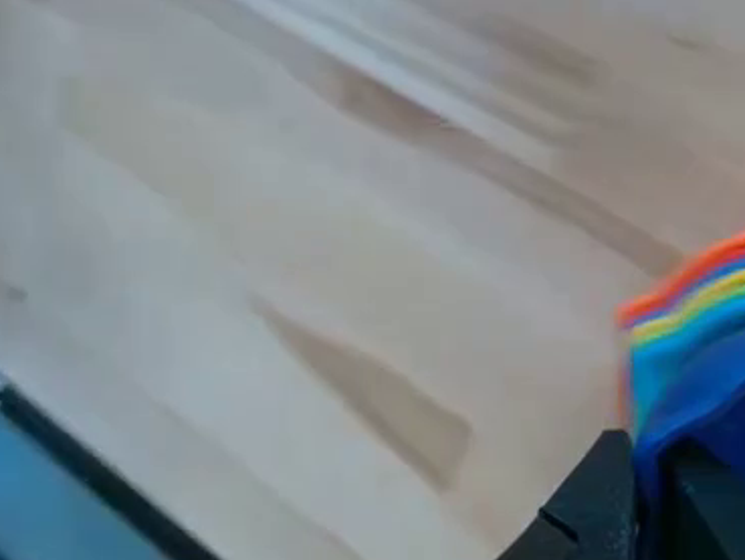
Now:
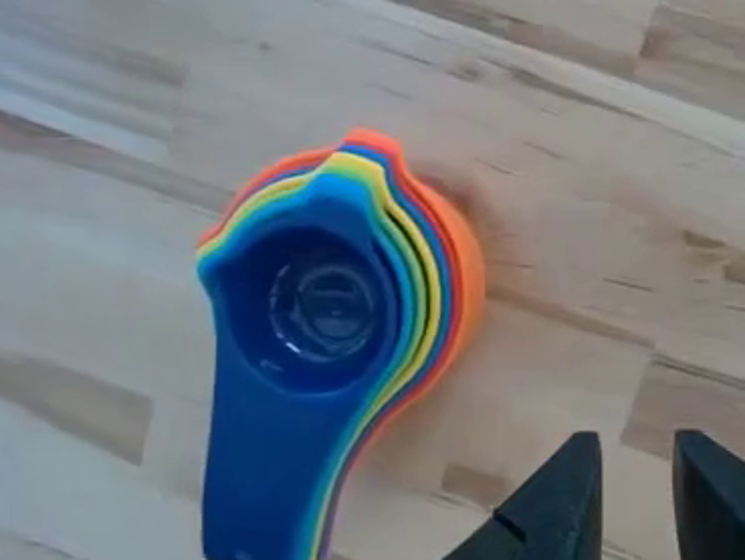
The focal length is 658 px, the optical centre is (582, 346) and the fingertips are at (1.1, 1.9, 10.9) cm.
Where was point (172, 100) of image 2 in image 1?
[570, 96]
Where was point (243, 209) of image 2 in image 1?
[711, 288]
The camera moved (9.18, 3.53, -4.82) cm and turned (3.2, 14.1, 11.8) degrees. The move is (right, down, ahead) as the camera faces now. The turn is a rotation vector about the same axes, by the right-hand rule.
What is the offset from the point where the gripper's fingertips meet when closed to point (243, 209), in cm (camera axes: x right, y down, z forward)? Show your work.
In image 1: (711, 288)
Lens distortion: small
With the camera's turn undone = (711, 288) rotated by (-3.2, -14.1, -11.8) degrees = (538, 317)
Parallax in x = 538 − 243 = 295 px
Pixels from centre = 538 − 582 = -44 px
Depth = (focal length × move right − pixels from centre × move ahead) / parallax = (658 × 9.18 − (-44) × (-4.82)) / 295 = (6040.44 − 212.08) / 295 = 5828.36 / 295 = 19.8 cm
Right of the camera = (x − centre x) × depth / focal length = (243 − 582) × 19.8 / 658 = -10.2 cm
Down from the camera = (y − centre y) × depth / focal length = (209 − 346) × 19.8 / 658 = -4.1 cm
From the fingertips = (right, down, depth) − fingertips = (-10.2, -4.1, 19.8) − (1.1, 1.9, 10.9) = (-11.3, -6.0, 8.9) cm
Between the fingers? no
